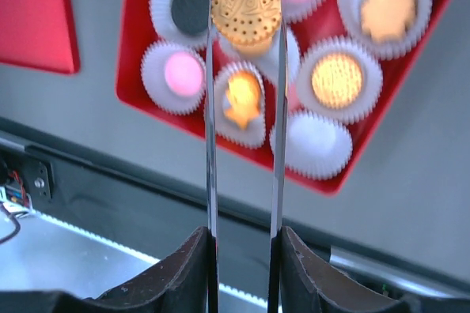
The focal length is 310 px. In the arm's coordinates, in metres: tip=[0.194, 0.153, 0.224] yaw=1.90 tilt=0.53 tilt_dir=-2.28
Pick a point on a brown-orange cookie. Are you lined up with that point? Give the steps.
Brown-orange cookie: pixel (388, 16)
Where the gripper would land: (302, 132)
Error right in the picture ≈ 0.066 m
Error up in the picture ≈ 0.107 m
Picture right, in the arm's axes = (cos(yaw), sin(yaw)) = (cos(1.90), sin(1.90)) = (-0.323, 0.946)
Picture up, in the arm's axes = (-sin(yaw), cos(yaw)) = (-0.946, -0.323)
Move = error right · picture right + error up · picture up = 0.066 · (-0.323, 0.946) + 0.107 · (-0.946, -0.323) = (-0.123, 0.028) m
New position = tip + move = (0.194, 0.153) + (-0.123, 0.028) = (0.071, 0.181) m
Length of the move = √((-0.123)² + 0.028²) = 0.126 m
Lined up (within 0.02 m)? 0.126 ≥ 0.02, so no
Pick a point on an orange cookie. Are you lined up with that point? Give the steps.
Orange cookie: pixel (336, 75)
Where the gripper would land: (302, 132)
Error right in the picture ≈ 0.029 m
Error up in the picture ≈ 0.059 m
Picture right, in the arm's axes = (cos(yaw), sin(yaw)) = (cos(1.90), sin(1.90)) = (-0.323, 0.946)
Picture up, in the arm's axes = (-sin(yaw), cos(yaw)) = (-0.946, -0.323)
Move = error right · picture right + error up · picture up = 0.029 · (-0.323, 0.946) + 0.059 · (-0.946, -0.323) = (-0.065, 0.008) m
New position = tip + move = (0.194, 0.153) + (-0.065, 0.008) = (0.129, 0.161) m
Length of the move = √((-0.065)² + 0.008²) = 0.065 m
Lined up (within 0.02 m)? 0.065 ≥ 0.02, so no
